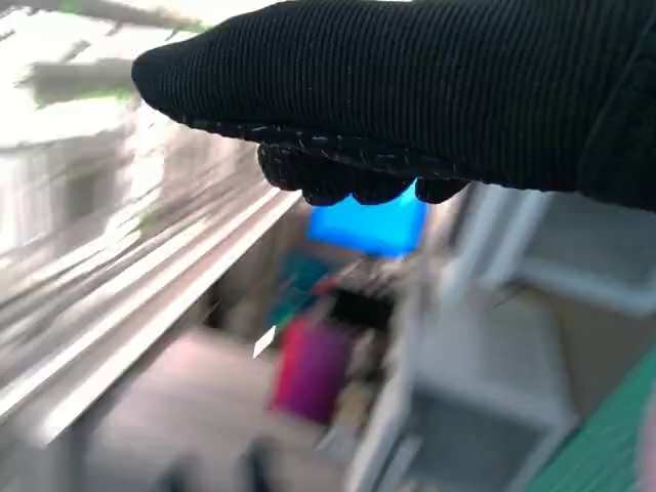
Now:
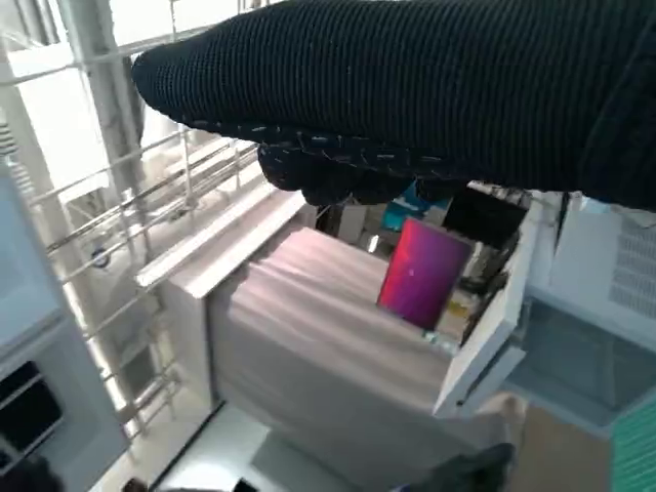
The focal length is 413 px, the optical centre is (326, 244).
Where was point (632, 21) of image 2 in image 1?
on the gripper
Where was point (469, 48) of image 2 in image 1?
on the gripper
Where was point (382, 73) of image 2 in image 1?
on the gripper
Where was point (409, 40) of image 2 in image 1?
on the gripper
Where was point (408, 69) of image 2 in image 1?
on the gripper
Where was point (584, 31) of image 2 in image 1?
on the gripper
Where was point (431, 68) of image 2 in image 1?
on the gripper
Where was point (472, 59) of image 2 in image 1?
on the gripper
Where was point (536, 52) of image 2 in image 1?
on the gripper
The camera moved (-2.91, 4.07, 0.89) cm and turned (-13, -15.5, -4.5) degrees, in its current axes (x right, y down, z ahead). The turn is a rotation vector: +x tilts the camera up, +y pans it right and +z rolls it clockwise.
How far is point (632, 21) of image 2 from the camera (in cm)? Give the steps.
Same point in image 1: it moves with the camera, so can't triangulate
Depth: about 4.9 cm
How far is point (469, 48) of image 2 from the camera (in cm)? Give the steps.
Same point in image 1: it moves with the camera, so can't triangulate
Depth: about 5.8 cm
